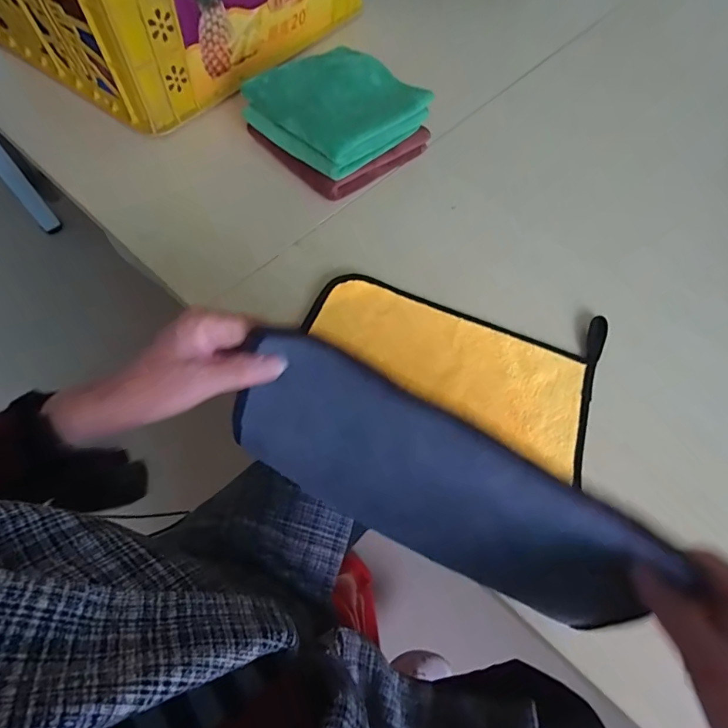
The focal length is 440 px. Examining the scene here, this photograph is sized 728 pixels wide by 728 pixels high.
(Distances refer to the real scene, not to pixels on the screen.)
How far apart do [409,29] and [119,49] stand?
443mm

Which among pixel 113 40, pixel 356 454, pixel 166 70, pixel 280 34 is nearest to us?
pixel 356 454

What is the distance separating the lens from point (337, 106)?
49.2cm

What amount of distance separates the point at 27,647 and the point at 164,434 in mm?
564

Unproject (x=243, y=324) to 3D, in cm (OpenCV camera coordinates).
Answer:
(-8.0, -2.6, 28.8)

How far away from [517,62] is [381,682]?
87.8cm

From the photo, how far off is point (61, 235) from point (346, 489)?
1.878 m

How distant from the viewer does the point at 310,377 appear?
288 millimetres

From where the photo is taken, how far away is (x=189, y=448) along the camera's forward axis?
2.294 ft

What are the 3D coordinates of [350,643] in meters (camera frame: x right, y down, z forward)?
(-0.014, 0.278, 0.434)

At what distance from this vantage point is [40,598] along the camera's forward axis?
17.3 centimetres

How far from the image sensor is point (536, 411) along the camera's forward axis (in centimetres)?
41.4

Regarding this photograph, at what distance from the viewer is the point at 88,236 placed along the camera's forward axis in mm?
1710

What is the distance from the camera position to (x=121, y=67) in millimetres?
519

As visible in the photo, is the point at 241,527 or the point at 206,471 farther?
the point at 206,471

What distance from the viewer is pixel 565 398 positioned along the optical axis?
0.422 metres

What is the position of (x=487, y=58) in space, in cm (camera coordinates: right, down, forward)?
(19.7, -48.7, 69.5)

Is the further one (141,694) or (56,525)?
(56,525)

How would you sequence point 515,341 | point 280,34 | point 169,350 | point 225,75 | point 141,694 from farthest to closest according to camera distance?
point 280,34 > point 225,75 > point 515,341 > point 169,350 > point 141,694

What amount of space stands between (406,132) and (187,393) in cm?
43.7

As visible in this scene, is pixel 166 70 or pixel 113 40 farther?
pixel 166 70

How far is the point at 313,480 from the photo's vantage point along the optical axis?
0.340 meters

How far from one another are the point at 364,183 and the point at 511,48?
0.420m
